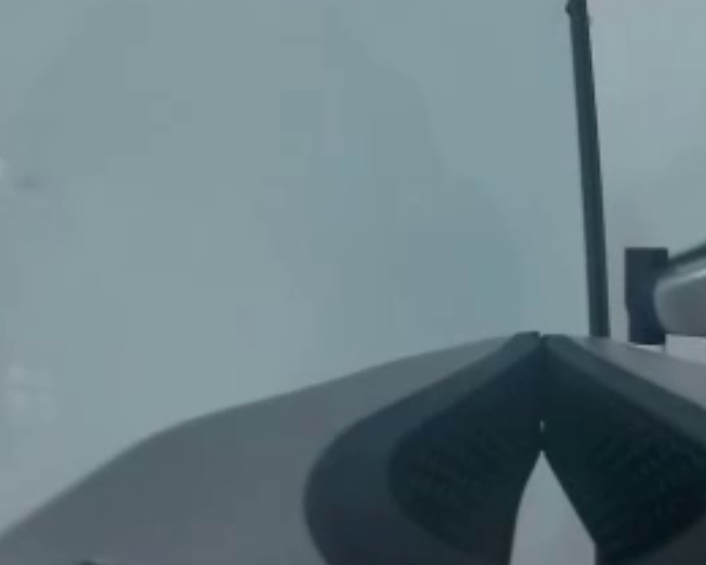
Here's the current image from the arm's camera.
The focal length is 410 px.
The depth at point (x=253, y=104) is 43.5 centimetres.
The depth at point (x=536, y=177) is 60.1 centimetres.
The depth at point (x=680, y=419) is 5.9 centimetres.
